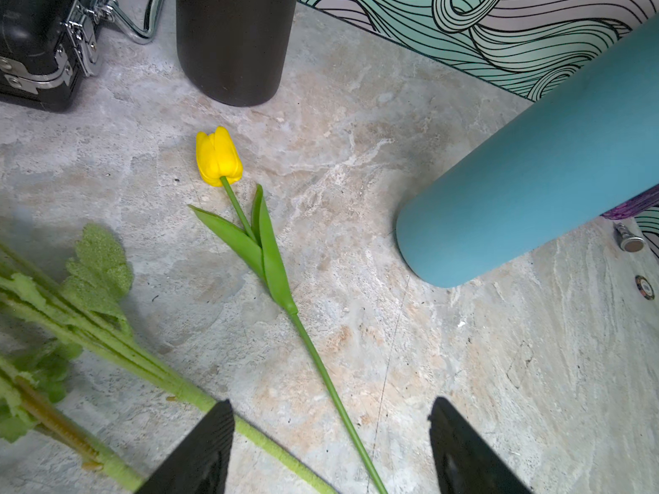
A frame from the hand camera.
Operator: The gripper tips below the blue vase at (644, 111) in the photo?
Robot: Yes.
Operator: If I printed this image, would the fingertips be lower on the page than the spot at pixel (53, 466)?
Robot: No.
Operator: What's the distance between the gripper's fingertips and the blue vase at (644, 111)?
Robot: 20.2 cm.
